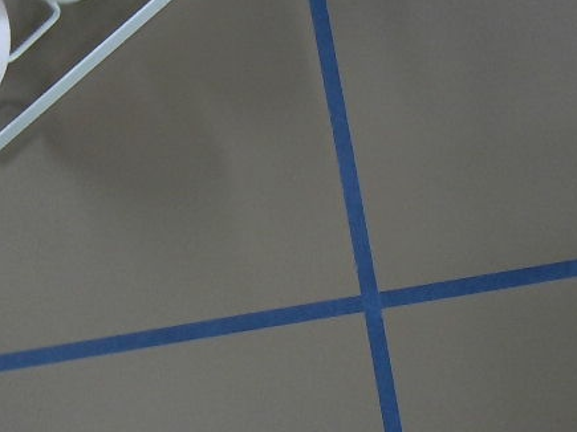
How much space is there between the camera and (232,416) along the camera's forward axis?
34.6cm

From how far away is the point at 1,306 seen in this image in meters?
0.354

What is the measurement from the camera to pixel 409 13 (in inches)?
13.52

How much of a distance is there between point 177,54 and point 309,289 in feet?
0.497

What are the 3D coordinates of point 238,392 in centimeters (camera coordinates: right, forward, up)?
(-2.8, 34.6, -9.9)

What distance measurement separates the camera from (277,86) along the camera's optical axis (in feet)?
1.138

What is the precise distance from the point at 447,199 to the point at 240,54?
142mm

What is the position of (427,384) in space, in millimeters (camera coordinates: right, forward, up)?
(77, 341, -94)

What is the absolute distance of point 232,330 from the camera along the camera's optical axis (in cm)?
34.7

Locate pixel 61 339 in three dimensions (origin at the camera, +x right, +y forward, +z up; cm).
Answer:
(-12.7, 35.2, -6.9)

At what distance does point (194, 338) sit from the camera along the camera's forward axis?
348 mm

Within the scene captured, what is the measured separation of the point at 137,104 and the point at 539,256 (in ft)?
0.789

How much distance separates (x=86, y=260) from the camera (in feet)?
1.153

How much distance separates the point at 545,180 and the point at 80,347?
276 mm

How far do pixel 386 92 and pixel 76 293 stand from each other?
207mm

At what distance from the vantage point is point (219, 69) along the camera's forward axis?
13.73 inches

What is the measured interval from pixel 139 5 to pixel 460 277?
235mm

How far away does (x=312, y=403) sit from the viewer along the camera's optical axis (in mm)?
344
